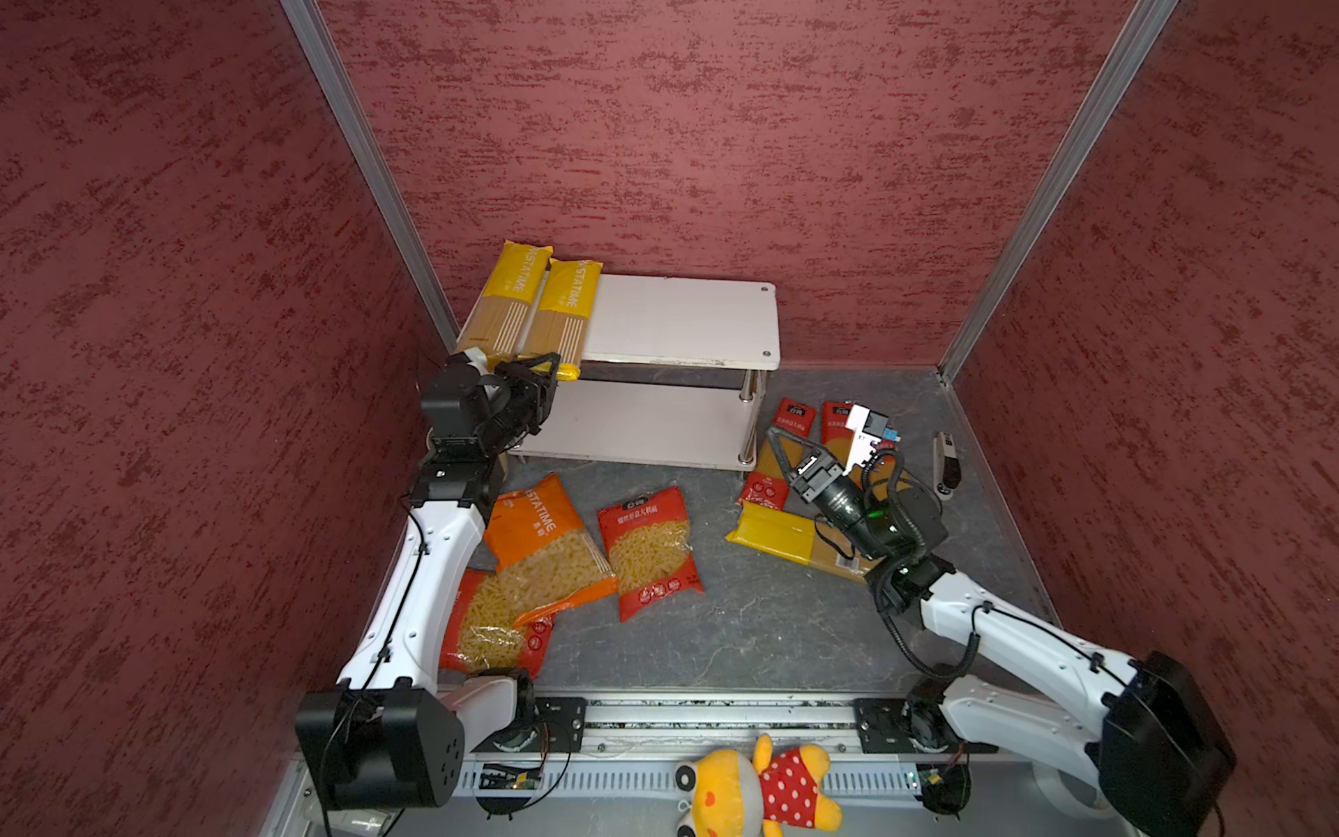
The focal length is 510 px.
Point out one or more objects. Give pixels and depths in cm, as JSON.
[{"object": "small white black device", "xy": [946, 466], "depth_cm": 102.4}]
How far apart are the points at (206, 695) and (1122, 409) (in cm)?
129.5
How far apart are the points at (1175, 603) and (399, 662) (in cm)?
95.1
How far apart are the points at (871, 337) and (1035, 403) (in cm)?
35.9
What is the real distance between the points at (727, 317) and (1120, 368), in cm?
61.4
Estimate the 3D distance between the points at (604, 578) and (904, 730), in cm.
51.5
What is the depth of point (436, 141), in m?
0.862
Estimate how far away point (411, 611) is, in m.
0.438
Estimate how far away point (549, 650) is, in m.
0.813
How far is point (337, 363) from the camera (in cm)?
81.0
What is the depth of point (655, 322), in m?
0.820
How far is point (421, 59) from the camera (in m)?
0.768
